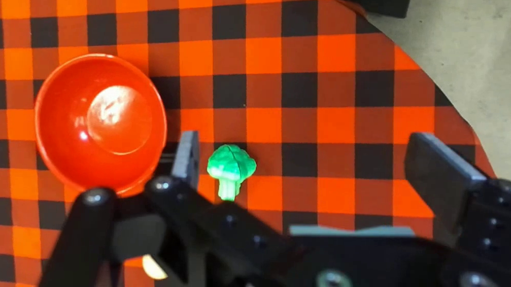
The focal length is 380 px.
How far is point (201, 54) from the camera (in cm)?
44.9
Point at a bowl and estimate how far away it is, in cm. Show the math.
Pixel: (99, 110)
Endpoints: (35, 123), (166, 123)
Span in pixels = 166 − 35 = 131 px
Physical span ≈ 15.6 cm
Distance = focal length × physical span / span in pixels = 380 × 15.6 / 131 = 45.3 cm
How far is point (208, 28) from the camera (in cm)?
44.5
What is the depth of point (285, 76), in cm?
43.0
